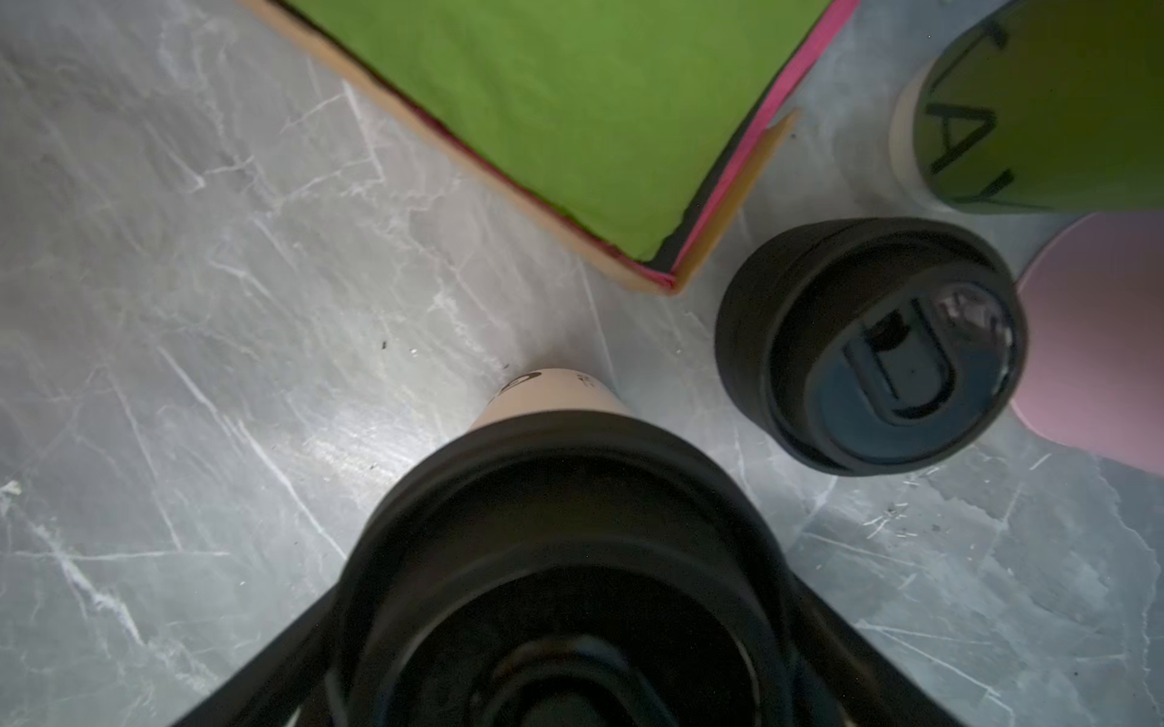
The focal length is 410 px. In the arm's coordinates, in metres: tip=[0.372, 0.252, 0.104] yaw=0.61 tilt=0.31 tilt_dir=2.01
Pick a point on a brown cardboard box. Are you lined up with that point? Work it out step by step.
Brown cardboard box: pixel (701, 246)
Going straight down, the gripper lands at: (561, 439)
Offset right in the picture ≈ 0.040 m
Offset up in the picture ≈ 0.076 m
Picture right, in the arm's axes = (cos(yaw), sin(yaw)) = (cos(0.61), sin(0.61)) = (0.820, 0.573)
Picture up, in the arm's axes = (-sin(yaw), cos(yaw)) = (-0.573, 0.820)
Move = offset right · picture right + offset up · picture up = 0.040 · (0.820, 0.573) + 0.076 · (-0.573, 0.820) = (-0.011, 0.085) m
Target = tip + move = (0.372, 0.252) + (-0.011, 0.085) = (0.361, 0.337) m
Distance to move = √((-0.011)² + 0.085²) = 0.086 m
Lined up (within 0.02 m)? 0.086 ≥ 0.02, so no
